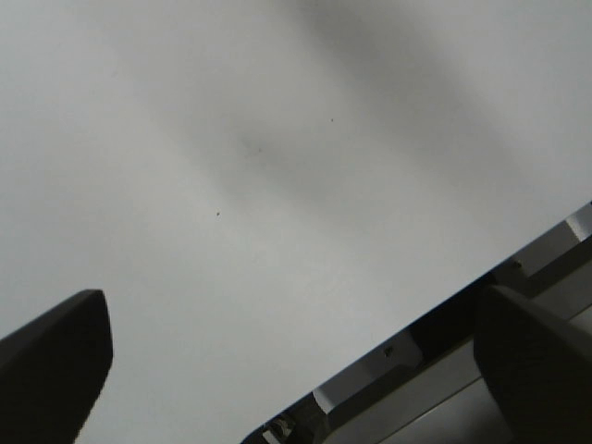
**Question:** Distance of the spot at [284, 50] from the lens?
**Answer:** ~24.7cm.

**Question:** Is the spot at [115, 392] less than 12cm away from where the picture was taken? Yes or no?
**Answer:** No.

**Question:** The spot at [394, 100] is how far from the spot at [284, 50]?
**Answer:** ~6.6cm.

